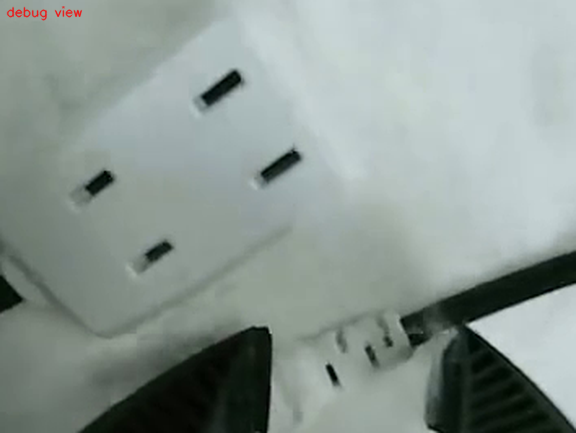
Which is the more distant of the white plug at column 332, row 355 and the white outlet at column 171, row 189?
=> The more distant is the white plug.
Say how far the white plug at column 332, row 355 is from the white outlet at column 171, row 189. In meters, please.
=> That's roughly 0.044 m.
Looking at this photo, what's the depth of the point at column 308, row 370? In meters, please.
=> The camera is 0.133 m from the point at column 308, row 370.
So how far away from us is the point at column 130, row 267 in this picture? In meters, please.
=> 0.115 m from the camera.
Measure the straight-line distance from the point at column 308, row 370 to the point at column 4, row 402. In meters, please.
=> Close to 0.059 m.
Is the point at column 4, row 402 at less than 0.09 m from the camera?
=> No
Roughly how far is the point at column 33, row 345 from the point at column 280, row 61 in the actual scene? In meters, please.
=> Looks like 0.069 m.
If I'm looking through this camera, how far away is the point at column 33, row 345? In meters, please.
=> The depth is 0.134 m.
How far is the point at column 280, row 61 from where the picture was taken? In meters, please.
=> Somewhere near 0.111 m.
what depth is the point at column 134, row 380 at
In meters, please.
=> Depth: 0.136 m.
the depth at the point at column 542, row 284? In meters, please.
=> The point at column 542, row 284 sits about 0.122 m away.
